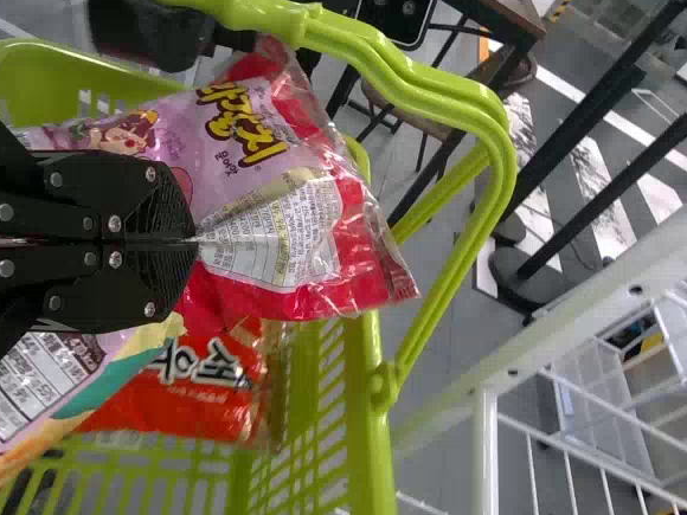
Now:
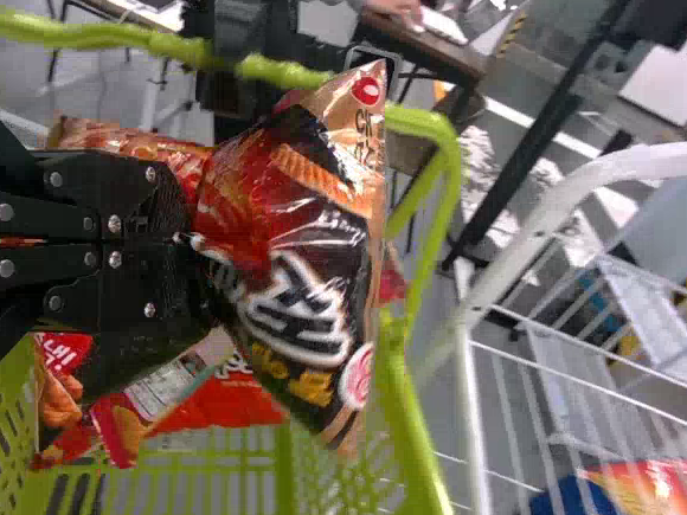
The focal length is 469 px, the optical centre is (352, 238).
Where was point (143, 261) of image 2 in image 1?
on the gripper
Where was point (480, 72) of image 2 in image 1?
[539, 30]
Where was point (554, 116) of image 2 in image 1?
[611, 91]
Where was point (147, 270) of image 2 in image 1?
on the gripper
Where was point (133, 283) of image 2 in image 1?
on the gripper
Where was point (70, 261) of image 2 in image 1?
on the gripper
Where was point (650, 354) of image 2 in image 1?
[678, 367]
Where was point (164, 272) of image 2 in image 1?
on the gripper
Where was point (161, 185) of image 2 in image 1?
on the gripper
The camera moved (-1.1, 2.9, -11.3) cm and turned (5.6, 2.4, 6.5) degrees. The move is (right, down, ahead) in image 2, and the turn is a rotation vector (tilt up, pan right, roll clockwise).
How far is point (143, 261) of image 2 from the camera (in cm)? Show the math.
Match in image 1: it moves with the camera, so can't triangulate
Depth ≈ 14.6 cm
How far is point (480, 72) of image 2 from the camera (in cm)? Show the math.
Match in image 1: (539, 30)
Lens distortion: small
Without the rotation = (539, 30) rotated by (-5.6, -2.4, -6.5) degrees = (489, 68)
Disparity in x = 489 - 480 = 9 px, too small to triangulate
Depth ≈ 115.0 cm
